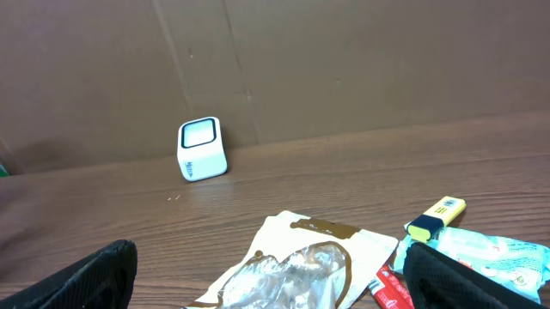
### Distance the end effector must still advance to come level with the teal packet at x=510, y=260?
Something like 4.2in.

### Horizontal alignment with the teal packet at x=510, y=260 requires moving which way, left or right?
I'd say right.

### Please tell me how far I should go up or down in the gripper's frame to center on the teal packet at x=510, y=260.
Shift 4.4in down.

